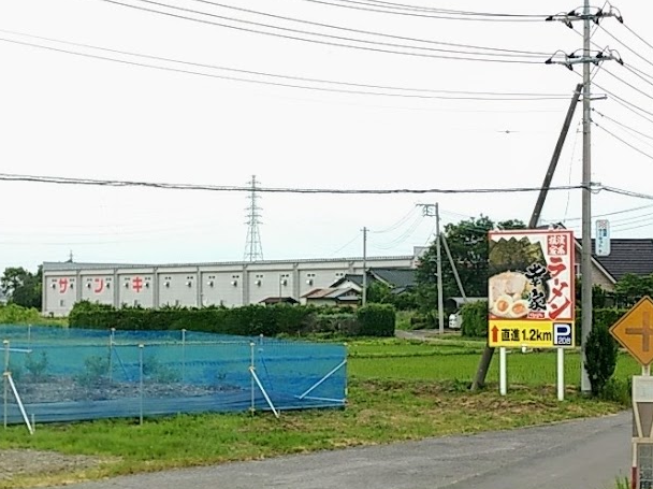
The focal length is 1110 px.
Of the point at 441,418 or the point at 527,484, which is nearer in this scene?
the point at 527,484

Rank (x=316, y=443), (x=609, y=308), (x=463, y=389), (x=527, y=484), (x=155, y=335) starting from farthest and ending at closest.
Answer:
1. (x=609, y=308)
2. (x=155, y=335)
3. (x=463, y=389)
4. (x=316, y=443)
5. (x=527, y=484)

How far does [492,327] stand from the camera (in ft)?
95.7

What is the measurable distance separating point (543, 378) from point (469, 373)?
2.56 m

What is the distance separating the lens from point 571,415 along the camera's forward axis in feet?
85.3

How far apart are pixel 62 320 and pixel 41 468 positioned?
62832 mm

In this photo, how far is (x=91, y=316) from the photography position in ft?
230

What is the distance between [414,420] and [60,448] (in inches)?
344

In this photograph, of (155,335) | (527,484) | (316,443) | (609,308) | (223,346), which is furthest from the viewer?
(609,308)

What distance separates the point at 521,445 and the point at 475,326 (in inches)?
2025

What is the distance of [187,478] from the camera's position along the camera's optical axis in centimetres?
1527

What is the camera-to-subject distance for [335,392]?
24.7m

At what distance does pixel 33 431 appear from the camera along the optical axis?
1878cm

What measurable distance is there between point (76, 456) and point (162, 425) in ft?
11.4

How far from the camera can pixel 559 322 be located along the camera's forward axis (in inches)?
1119

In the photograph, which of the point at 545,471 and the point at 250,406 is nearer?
the point at 545,471

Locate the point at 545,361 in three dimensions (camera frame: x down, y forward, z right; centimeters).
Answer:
(491, 4644, 917)

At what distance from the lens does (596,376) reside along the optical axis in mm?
29588

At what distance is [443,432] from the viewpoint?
2202 centimetres

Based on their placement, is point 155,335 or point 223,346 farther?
point 155,335

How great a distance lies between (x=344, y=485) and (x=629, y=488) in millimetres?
4557

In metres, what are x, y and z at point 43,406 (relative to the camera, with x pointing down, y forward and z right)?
(2.89, 19.83, -5.04)

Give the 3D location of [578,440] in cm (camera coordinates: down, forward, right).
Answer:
(367, 2074, 472)
